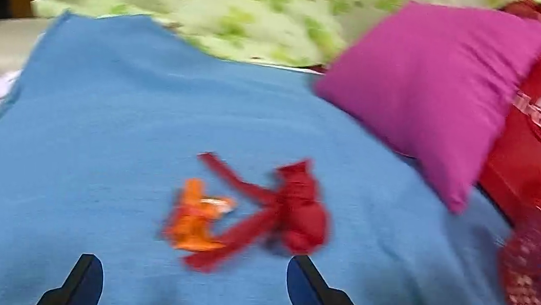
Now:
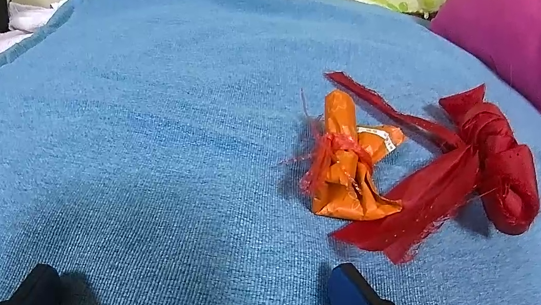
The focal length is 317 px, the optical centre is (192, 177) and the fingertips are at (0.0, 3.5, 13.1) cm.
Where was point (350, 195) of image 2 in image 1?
[191, 239]
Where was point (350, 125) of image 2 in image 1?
[196, 198]
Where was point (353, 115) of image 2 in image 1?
[199, 192]
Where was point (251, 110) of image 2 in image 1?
[143, 186]
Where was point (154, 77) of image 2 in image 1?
[82, 155]
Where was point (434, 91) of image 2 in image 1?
[282, 158]
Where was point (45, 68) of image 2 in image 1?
[7, 143]
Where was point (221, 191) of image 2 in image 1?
[120, 237]
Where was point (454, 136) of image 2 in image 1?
[272, 198]
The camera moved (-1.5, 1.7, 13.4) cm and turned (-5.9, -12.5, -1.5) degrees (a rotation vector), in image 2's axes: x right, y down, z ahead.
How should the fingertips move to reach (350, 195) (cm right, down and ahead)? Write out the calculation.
Same point in image 1: (191, 239)
Lens distortion: too large to triangulate
Estimated depth: about 12.6 cm
Right of the camera: about 6.9 cm
Down from the camera: about 0.8 cm
From the fingertips = (right, down, depth) - fingertips = (6.9, 0.8, 12.6) - (0.0, 3.5, 13.1) = (6.9, -2.7, -0.5) cm
Would the fingertips close on that exact spot? no
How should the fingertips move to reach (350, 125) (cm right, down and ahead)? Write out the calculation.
Same point in image 1: (196, 198)
Lens distortion: too large to triangulate
Estimated depth: about 14.3 cm
Right of the camera: about 8.0 cm
Down from the camera: about -2.6 cm
From the fingertips = (right, down, depth) - fingertips = (8.0, -2.6, 14.3) - (0.0, 3.5, 13.1) = (8.0, -6.1, 1.2) cm
Would the fingertips close on that exact spot? no
